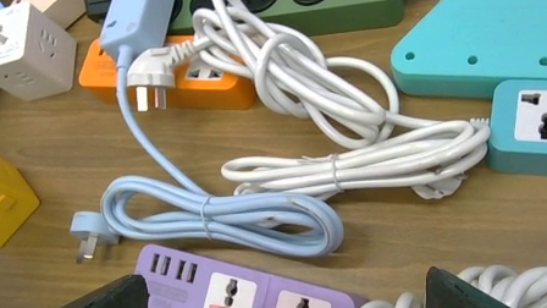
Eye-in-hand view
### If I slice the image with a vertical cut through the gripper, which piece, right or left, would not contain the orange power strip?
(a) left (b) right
(b)

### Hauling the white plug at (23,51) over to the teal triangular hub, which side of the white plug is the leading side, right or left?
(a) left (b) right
(b)

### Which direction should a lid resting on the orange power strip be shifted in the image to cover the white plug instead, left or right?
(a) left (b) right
(a)

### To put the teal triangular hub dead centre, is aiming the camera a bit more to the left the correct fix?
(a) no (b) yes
(a)

